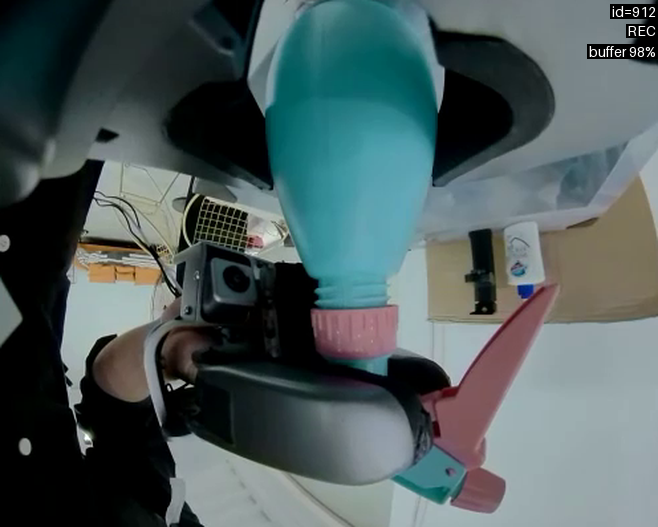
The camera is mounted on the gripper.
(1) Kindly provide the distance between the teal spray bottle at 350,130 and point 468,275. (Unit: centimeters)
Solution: 31.9 cm
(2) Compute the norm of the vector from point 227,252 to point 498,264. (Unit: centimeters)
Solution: 53.2 cm
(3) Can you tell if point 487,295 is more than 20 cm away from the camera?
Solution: yep
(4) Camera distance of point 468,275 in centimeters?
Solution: 27.2 cm
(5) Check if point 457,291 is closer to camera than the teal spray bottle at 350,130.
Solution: nope
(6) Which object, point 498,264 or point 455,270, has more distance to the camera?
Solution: point 455,270
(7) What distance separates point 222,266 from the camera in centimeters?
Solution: 13.0 cm
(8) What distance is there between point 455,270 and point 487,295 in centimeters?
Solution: 15.7 cm
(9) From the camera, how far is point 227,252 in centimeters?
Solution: 13.9 cm
